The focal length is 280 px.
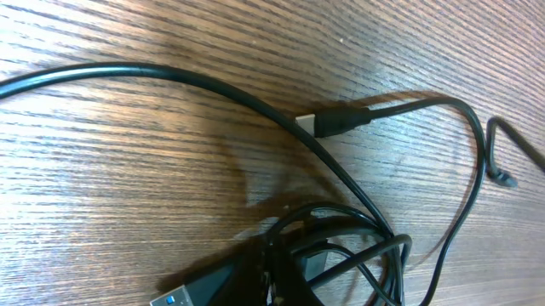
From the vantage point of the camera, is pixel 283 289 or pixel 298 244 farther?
pixel 298 244

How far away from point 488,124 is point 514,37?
0.140 ft

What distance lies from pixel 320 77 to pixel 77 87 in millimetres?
71

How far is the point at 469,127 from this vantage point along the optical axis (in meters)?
0.140

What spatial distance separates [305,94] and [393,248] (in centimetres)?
10.2

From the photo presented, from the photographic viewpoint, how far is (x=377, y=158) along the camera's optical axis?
122 mm

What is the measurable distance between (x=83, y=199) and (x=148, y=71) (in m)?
0.042

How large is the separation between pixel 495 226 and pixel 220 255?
20.5 cm

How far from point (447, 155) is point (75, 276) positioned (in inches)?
6.62

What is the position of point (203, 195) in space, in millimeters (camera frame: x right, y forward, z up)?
(-24, 95, -14)

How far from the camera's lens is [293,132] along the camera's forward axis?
0.097m

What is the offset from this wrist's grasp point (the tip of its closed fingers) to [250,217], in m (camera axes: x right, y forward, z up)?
(-0.008, 0.012, 0.009)

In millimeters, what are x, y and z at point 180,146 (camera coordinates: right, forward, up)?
(-29, 85, 2)

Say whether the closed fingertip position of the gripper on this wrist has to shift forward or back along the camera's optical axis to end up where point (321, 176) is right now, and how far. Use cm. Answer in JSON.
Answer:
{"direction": "forward", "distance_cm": 1.7}

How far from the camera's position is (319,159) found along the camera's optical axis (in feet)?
0.358

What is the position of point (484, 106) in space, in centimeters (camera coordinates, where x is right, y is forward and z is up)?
(10.7, 13.9, 2.4)

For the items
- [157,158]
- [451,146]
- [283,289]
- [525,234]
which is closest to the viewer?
[283,289]

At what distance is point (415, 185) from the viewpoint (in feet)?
0.464

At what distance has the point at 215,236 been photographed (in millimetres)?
104

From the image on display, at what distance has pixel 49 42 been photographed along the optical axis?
63mm

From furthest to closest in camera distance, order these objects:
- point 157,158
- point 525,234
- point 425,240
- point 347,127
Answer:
point 525,234 > point 425,240 > point 347,127 > point 157,158

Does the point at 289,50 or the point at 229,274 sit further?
the point at 229,274

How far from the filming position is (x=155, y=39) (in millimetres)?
71

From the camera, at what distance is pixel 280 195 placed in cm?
10.9

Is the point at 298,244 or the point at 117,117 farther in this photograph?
the point at 298,244

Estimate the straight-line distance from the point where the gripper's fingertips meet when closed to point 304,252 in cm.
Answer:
3.1

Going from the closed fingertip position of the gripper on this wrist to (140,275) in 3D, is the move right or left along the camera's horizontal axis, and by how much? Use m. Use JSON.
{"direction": "left", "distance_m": 0.046}
